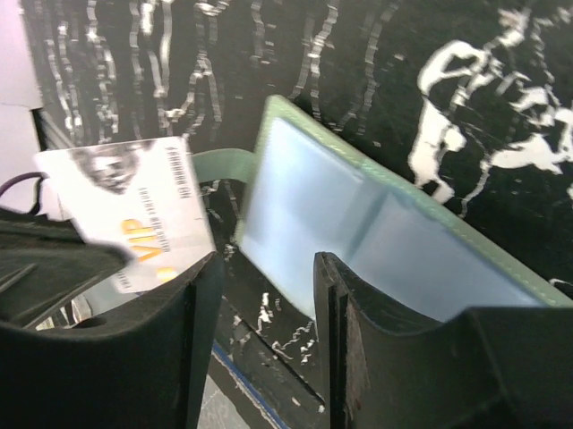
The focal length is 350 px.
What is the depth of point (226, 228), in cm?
25.2
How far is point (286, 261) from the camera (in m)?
0.20
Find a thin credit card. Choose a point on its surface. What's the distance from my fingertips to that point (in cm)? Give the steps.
Where the fingertips would meet: at (267, 257), depth ≈ 14.9 cm
Thin credit card: at (130, 196), depth ≈ 14.1 cm
Forward = object depth - fingertip depth = 14.1 - 14.9 = -0.8 cm
Right of the fingertips ≈ -5.5 cm
Down from the fingertips ≈ -2.5 cm
Straight-line distance = √(forward² + right² + down²) = √((-0.8)² + (-5.5)² + (-2.5)²) = 6.1 cm
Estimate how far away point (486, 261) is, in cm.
12.0
